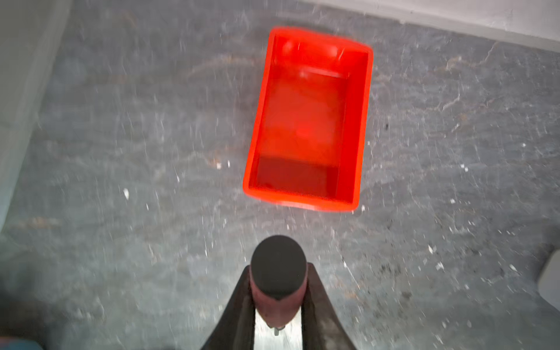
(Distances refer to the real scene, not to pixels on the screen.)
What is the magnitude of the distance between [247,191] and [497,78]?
43.3 cm

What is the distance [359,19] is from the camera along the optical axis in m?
0.317

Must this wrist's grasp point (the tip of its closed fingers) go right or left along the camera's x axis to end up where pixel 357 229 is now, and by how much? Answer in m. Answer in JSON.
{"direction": "right", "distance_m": 0.112}

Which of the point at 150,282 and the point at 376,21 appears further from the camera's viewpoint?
the point at 376,21

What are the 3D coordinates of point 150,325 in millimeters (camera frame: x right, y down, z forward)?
(-169, 194, 256)

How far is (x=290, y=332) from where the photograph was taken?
0.061 metres

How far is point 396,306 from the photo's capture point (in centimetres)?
27.2

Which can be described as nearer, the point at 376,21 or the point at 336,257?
the point at 336,257

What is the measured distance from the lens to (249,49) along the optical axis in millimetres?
303

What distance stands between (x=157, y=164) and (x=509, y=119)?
0.545 metres

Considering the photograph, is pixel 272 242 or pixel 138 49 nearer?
pixel 272 242

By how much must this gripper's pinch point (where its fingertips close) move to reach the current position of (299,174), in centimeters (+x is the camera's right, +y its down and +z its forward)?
(2.9, -4.0, 18.8)

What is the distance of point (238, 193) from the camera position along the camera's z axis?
0.279 meters

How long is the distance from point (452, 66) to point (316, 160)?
268 mm

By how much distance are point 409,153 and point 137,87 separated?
0.416 m

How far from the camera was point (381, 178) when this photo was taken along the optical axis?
0.953ft

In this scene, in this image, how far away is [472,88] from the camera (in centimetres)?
31.4

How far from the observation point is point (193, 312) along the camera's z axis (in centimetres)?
26.0

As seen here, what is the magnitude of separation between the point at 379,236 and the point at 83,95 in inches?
18.53

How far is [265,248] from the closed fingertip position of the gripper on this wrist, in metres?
0.040

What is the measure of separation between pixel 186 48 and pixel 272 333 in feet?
1.153

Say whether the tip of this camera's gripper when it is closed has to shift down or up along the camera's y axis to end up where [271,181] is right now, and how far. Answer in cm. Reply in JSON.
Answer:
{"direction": "up", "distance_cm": 3.1}

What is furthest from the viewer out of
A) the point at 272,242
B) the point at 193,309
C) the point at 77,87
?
the point at 77,87

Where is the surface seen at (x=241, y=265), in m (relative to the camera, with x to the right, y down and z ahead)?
(-0.053, 0.126, 0.269)

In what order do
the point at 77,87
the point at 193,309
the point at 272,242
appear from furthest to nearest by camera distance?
the point at 77,87 > the point at 193,309 > the point at 272,242

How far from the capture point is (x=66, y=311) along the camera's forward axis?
25.4 cm

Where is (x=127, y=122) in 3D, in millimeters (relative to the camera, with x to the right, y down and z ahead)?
(-220, -60, 284)
